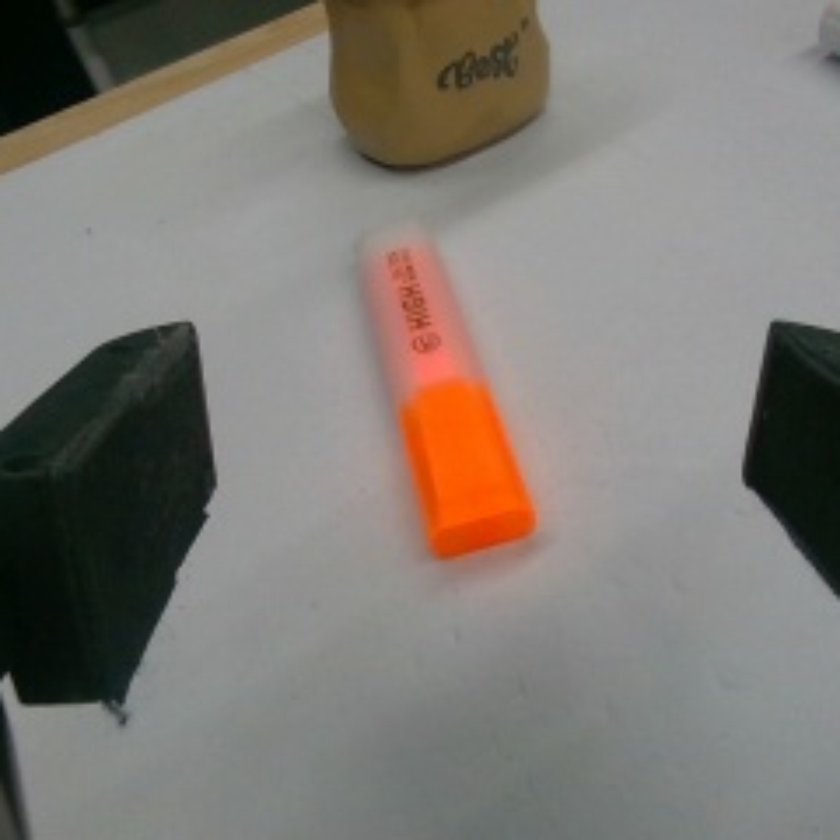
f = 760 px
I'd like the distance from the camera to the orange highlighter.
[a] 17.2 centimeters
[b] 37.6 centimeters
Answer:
a
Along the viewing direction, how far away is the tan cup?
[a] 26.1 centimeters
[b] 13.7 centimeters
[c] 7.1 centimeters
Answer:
a
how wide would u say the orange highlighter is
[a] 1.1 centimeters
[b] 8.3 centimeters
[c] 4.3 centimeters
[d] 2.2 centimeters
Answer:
d
